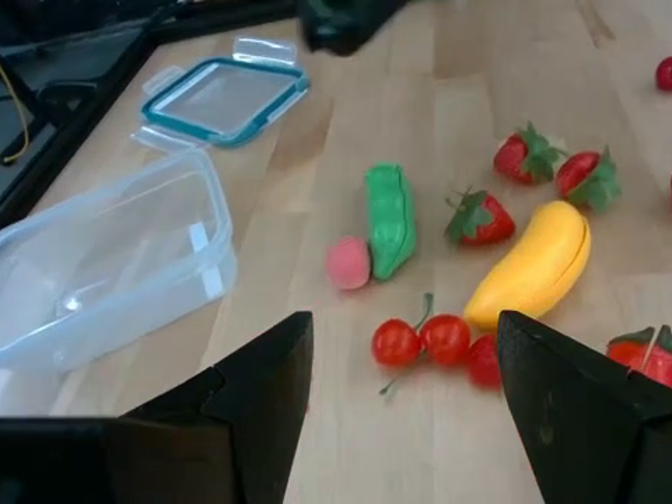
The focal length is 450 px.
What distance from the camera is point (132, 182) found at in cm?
34.2

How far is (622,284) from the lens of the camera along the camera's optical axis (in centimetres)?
23.4

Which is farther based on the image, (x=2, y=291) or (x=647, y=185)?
(x=2, y=291)

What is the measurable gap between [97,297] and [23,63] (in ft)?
12.537

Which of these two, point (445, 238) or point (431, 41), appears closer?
point (445, 238)

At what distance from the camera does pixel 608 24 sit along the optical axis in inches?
15.65

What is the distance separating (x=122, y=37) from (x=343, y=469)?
3601 mm

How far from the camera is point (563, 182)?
268 millimetres

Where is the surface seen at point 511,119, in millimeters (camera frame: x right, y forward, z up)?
(138, 347, 104)

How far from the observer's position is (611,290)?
23.4 cm

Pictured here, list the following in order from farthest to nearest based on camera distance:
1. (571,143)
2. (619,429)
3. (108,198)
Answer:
1. (108,198)
2. (571,143)
3. (619,429)

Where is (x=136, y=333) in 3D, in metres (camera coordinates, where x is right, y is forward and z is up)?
(-0.128, 0.299, -0.053)

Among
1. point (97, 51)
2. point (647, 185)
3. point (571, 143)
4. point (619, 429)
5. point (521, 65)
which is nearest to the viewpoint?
point (619, 429)

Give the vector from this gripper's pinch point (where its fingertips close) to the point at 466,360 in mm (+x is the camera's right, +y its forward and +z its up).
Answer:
(48, 114, -34)

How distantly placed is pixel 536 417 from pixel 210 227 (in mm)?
311

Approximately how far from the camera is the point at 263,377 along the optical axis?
0.073 metres

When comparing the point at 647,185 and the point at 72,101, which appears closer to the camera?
the point at 647,185

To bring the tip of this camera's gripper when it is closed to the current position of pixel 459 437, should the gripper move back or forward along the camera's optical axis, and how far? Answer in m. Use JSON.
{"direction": "forward", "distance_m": 0.100}

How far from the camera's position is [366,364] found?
24.7 centimetres

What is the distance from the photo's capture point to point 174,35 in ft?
2.082

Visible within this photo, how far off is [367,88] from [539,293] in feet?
0.933

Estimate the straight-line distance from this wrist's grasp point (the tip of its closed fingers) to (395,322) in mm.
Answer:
130

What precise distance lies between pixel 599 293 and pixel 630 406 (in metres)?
0.203

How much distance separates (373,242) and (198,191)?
0.159 m

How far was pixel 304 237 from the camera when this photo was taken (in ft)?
1.062

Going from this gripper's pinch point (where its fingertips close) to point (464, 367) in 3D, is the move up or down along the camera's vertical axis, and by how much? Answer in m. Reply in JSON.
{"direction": "down", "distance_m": 0.040}

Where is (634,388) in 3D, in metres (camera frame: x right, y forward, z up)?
(0.045, 0.065, -0.021)
